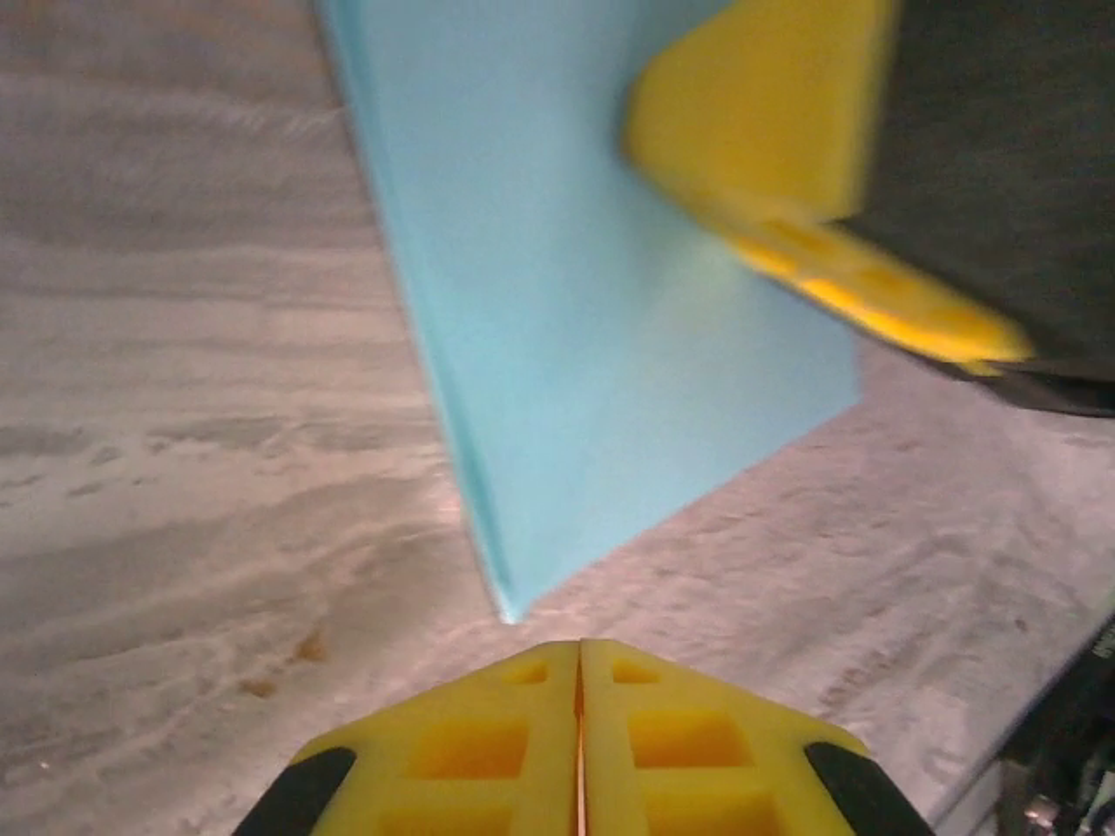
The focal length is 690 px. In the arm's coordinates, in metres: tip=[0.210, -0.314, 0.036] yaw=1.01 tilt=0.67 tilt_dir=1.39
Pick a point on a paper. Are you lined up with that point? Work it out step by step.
Paper: pixel (614, 366)
Going straight down, the gripper lands at: (493, 612)
Error right in the image ≈ 0.023 m
Error up in the image ≈ 0.038 m
Image right, in the arm's axes = (cos(yaw), sin(yaw)) = (cos(1.01), sin(1.01)) = (0.532, 0.847)
Image up, in the arm's axes = (-sin(yaw), cos(yaw)) = (-0.847, 0.532)
Move = error right * image right + error up * image up = 0.023 * (0.532, 0.847) + 0.038 * (-0.847, 0.532) = (-0.020, 0.040) m
New position = tip + move = (0.210, -0.314) + (-0.020, 0.040) = (0.190, -0.274) m
Length of the move = sqrt((-0.020)^2 + 0.040^2) = 0.045 m
Lined up (within 0.02 m)? 0.045 >= 0.02, so no
